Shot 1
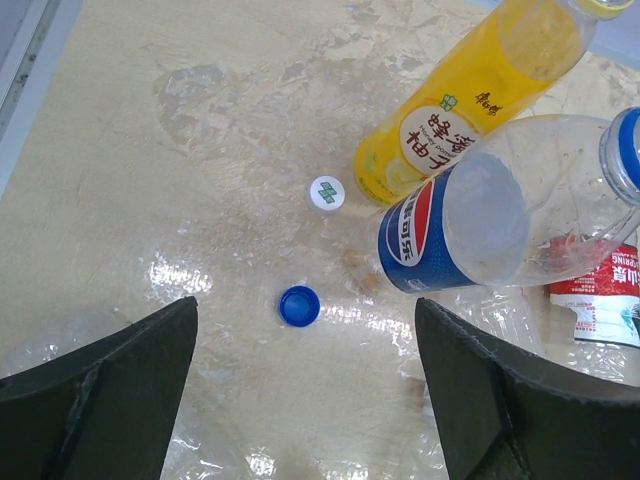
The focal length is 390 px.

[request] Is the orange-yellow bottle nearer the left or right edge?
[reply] Right
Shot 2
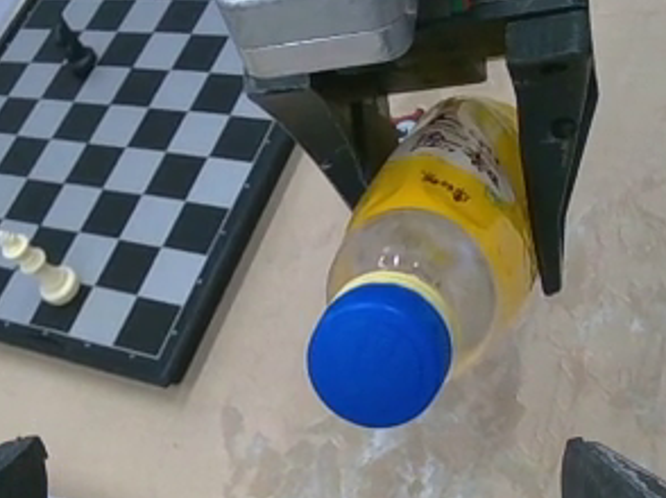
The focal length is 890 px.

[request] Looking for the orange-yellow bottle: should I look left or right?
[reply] Right
